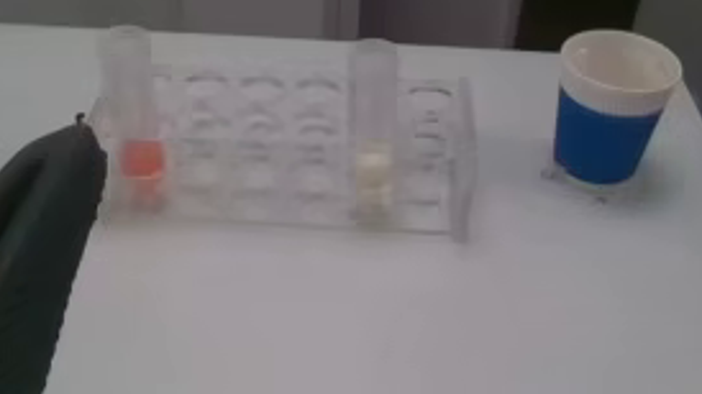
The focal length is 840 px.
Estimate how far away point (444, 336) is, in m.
0.472
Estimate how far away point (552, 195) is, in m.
0.569
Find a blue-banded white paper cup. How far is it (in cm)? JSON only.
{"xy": [621, 70], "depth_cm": 55.0}
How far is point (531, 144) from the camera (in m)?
0.616
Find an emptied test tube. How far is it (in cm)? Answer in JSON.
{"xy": [375, 65], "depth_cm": 48.3}
